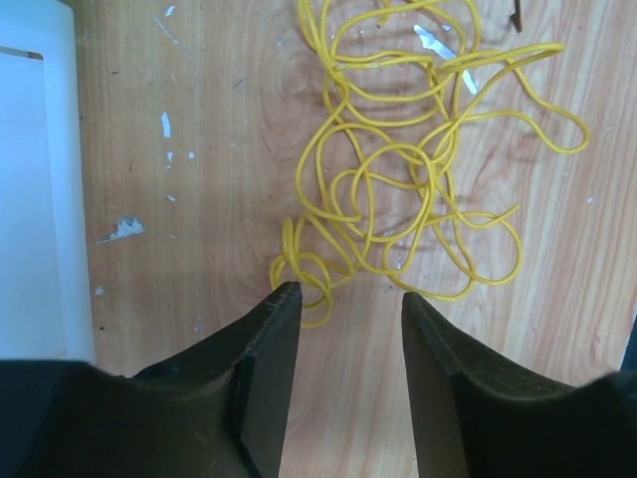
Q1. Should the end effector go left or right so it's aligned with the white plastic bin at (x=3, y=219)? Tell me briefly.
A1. Left, that's it.

